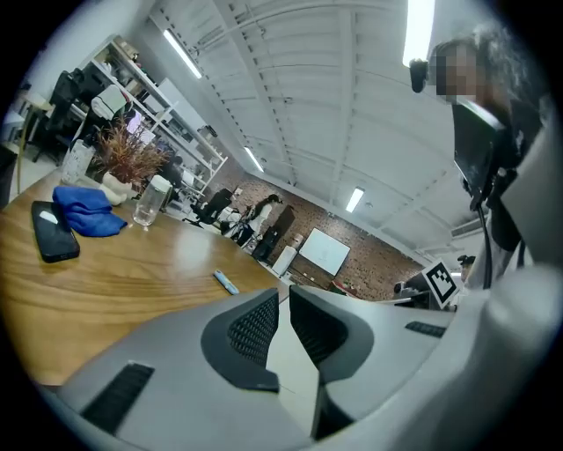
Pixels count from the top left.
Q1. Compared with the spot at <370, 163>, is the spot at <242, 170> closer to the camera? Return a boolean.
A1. false

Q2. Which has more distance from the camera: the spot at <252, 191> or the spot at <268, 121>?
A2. the spot at <252, 191>

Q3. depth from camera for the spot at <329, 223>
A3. 3.93 metres

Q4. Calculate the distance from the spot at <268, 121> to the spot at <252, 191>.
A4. 2.63 metres

